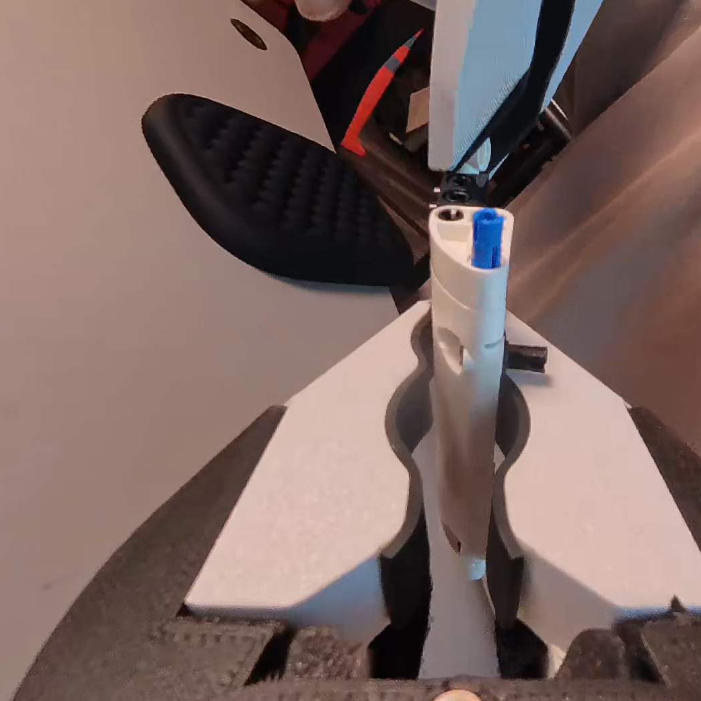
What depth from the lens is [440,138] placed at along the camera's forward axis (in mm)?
110

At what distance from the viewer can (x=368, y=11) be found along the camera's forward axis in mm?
1011

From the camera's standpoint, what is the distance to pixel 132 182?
0.920 ft

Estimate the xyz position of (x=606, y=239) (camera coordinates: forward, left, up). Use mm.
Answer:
(257, -133, 58)

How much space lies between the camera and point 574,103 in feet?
1.04

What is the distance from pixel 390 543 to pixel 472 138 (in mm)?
81

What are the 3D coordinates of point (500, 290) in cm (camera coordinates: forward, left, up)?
(8.7, -2.6, 1.0)

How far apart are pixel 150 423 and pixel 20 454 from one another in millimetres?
39

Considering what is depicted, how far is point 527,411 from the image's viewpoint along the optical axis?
90 mm

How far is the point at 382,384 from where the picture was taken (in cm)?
10.2

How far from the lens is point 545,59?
0.371 ft

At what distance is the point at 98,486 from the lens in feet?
0.58

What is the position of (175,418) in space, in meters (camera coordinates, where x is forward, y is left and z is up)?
(0.210, 0.058, -0.024)

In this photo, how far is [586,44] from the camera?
0.30m
